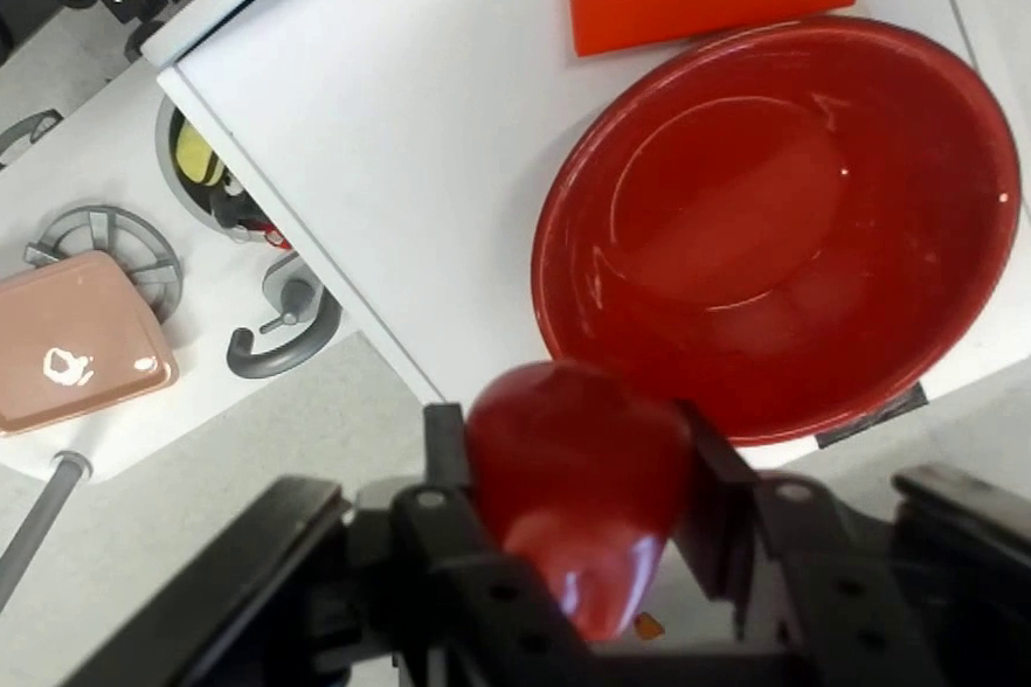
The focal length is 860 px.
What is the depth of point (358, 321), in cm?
36.7
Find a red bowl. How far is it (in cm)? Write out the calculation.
Position in the image: (783, 207)
Edges: (592, 127), (980, 310)
Size in pixels = sqrt((980 - 592)^2 + (310 - 127)^2) = 429 px
Real size: about 15.1 cm
Distance from the camera = focal length * real size / size in pixels = 860 * 15.1 / 429 = 30.3 cm
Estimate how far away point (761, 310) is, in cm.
35.2
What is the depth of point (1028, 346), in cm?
36.2
